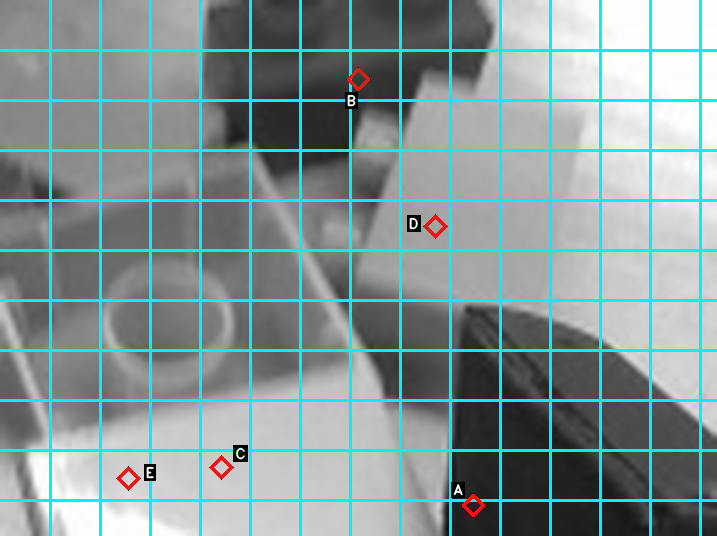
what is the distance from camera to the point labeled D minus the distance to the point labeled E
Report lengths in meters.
0.039 m
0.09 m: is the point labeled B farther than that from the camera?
yes
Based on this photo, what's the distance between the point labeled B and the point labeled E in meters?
0.066 m
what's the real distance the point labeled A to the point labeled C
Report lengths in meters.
0.020 m
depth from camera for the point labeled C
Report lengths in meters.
0.096 m
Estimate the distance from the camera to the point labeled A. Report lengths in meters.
0.091 m
